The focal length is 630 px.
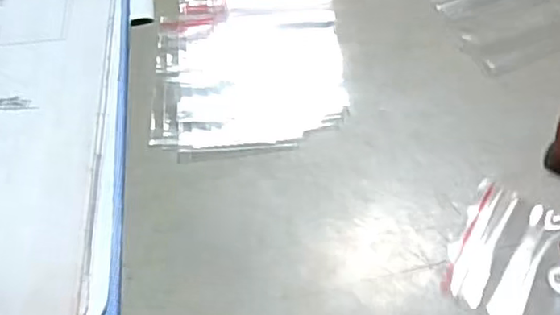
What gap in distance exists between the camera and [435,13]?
29.0cm

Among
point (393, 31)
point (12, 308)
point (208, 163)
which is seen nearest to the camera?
point (12, 308)

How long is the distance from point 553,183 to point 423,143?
0.168ft

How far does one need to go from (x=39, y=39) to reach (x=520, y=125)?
0.705 ft

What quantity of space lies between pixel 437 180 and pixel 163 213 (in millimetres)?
110

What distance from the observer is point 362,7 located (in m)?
0.293

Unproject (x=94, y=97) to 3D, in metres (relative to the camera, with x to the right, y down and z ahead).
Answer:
(-0.080, -0.026, 0.268)

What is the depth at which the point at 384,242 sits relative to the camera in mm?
241

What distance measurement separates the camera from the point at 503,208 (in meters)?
0.245

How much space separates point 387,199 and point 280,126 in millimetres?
55

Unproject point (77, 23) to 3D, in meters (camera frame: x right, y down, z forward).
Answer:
(-0.094, -0.062, 0.287)

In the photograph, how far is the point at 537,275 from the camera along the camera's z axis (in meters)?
0.232

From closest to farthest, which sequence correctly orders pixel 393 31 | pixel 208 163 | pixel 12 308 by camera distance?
1. pixel 12 308
2. pixel 208 163
3. pixel 393 31

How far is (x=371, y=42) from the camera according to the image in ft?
0.932

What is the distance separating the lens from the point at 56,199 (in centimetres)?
24.5

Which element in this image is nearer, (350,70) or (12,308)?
(12,308)

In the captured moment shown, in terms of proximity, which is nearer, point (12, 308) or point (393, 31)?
point (12, 308)

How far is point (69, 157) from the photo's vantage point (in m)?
0.254

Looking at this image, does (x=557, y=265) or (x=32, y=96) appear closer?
(x=557, y=265)

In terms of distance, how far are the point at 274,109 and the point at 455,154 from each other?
7.8cm

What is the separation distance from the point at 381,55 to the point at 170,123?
9.9 cm

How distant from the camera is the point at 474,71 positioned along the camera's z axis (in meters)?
0.274

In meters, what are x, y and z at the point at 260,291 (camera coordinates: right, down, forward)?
(-0.007, 0.048, 0.230)
